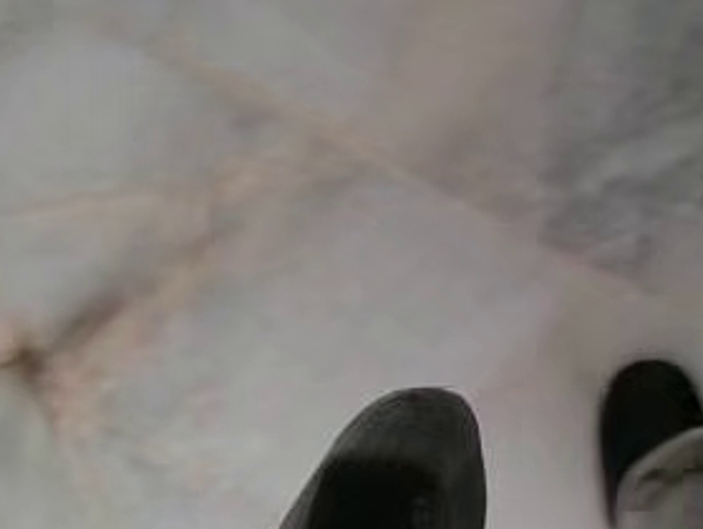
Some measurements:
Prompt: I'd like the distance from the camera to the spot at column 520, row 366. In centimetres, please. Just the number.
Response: 63.3

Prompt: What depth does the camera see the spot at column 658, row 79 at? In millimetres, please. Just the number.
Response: 626

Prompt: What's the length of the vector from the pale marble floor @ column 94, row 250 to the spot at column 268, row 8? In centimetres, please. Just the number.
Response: 19.3

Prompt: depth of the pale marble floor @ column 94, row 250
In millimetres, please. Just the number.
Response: 708

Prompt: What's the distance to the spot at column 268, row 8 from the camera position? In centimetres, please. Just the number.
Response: 69.5

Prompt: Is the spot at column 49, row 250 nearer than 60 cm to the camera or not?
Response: no

